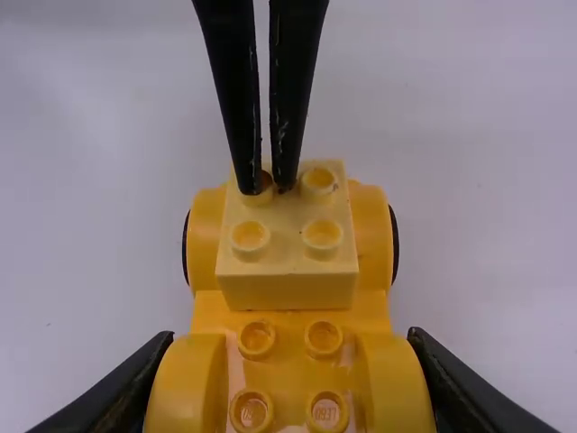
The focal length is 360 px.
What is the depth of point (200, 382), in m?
0.070
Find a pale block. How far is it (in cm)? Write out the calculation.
Pixel: (288, 285)
Edges: (220, 238), (353, 233)
Span in the image = sqrt((353 - 220)^2 + (238 - 233)^2) = 133 px
Actual span ≈ 3.2 cm
Distance from the camera = focal length * actual span / span in the image = 360 * 3.2 / 133 = 8.7 cm
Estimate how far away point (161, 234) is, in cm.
13.4
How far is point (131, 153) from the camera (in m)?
0.164
